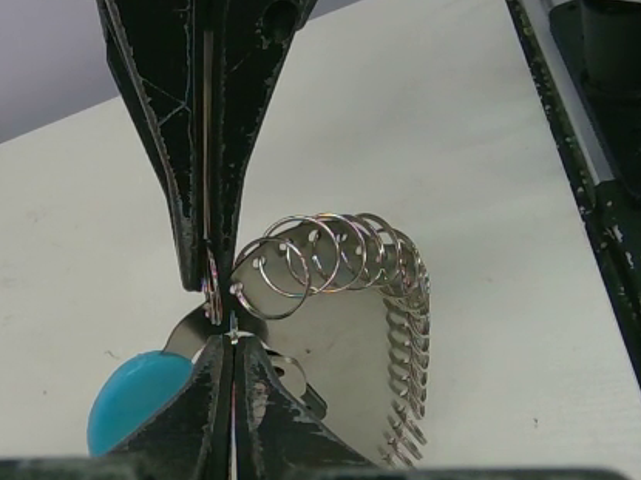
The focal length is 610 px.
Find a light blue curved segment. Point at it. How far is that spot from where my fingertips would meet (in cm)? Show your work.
Where the fingertips would meet: at (234, 348), depth: about 14.9 cm
Light blue curved segment: at (150, 378), depth: about 16.8 cm
Forward = object depth - fingertip depth = 16.8 - 14.9 = 1.9 cm
Right of the fingertips: about -2.4 cm
Down from the fingertips: about 1.1 cm
Total distance = sqrt(forward^2 + right^2 + down^2) = sqrt(1.9^2 + (-2.4)^2 + 1.1^2) = 3.3 cm
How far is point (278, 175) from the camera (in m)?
0.466
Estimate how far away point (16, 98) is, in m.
0.785
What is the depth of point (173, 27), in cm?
12.0
